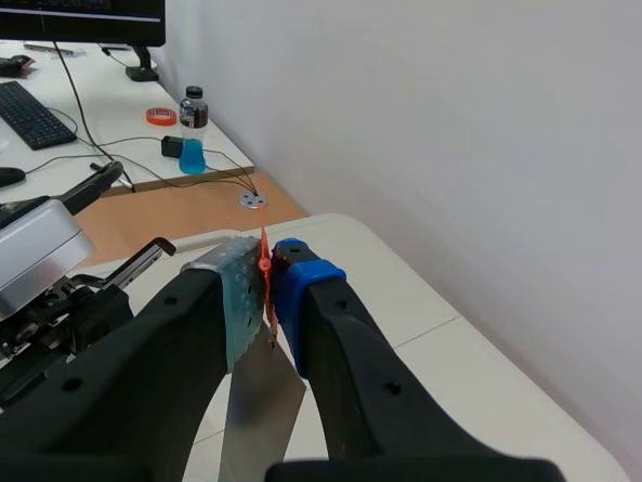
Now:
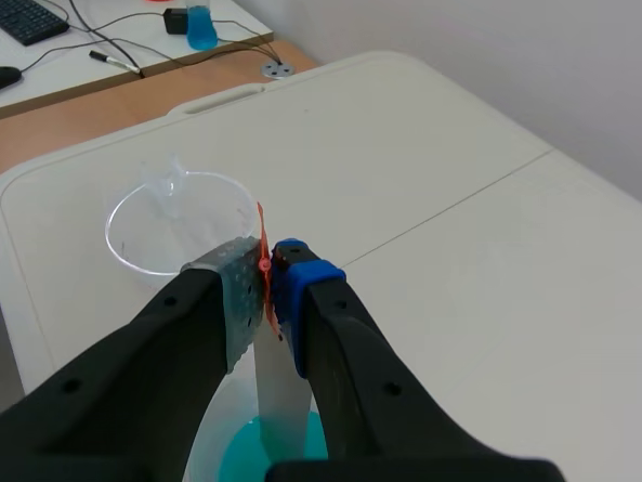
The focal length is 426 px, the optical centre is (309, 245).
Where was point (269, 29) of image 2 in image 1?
[250, 163]
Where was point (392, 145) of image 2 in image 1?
hidden
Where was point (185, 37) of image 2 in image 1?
[177, 161]
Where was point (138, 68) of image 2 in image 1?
[130, 184]
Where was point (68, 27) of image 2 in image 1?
[76, 139]
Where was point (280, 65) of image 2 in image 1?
[256, 196]
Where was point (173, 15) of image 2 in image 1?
[170, 142]
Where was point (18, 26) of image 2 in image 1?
[31, 132]
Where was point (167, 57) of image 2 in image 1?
[158, 177]
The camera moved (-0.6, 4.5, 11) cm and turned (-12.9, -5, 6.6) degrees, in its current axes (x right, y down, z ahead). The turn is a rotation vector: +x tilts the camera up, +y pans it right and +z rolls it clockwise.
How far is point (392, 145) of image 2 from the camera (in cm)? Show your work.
Same point in image 1: hidden, so can't triangulate
Depth ≈ 46.5 cm
